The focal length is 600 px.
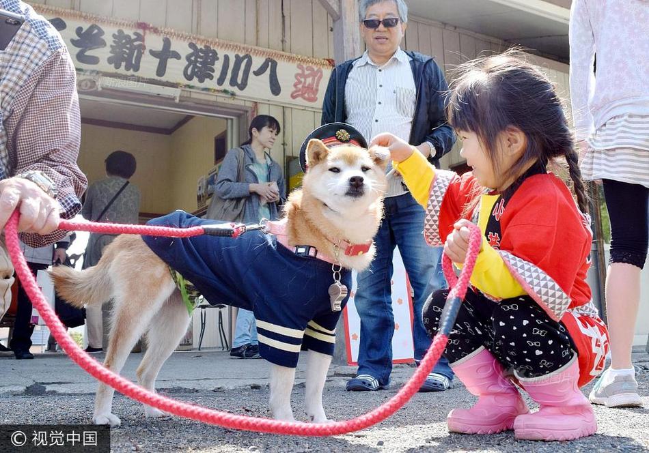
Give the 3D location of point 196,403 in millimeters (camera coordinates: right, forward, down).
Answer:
(-600, 2787, 830)

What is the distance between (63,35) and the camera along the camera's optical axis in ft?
19.0

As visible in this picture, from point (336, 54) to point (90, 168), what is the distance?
7.13m

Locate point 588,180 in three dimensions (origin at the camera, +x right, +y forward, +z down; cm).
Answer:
(117, 264, -20)

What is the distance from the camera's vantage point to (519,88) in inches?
77.1

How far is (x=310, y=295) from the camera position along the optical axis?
7.01 feet

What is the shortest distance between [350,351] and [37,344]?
28.0ft

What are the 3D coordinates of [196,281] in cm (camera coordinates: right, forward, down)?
(-50, 234, 22)

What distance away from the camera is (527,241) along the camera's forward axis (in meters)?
1.75

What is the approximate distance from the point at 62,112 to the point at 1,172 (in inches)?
9.5

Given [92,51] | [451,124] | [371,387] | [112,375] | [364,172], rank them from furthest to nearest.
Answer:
[92,51], [371,387], [364,172], [451,124], [112,375]

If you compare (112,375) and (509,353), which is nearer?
(112,375)

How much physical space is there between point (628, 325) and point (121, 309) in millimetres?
2045

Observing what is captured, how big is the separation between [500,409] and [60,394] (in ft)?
7.32

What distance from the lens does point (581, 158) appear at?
2.67 meters

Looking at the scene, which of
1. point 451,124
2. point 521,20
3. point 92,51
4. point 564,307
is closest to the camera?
point 564,307

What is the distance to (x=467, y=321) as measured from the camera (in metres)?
1.95

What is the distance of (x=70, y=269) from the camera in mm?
2539

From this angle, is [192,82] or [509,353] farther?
[192,82]

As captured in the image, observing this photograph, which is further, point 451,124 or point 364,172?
point 364,172

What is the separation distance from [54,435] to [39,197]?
753mm

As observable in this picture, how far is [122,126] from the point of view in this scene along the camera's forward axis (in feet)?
35.4

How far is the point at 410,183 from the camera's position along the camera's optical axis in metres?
2.35
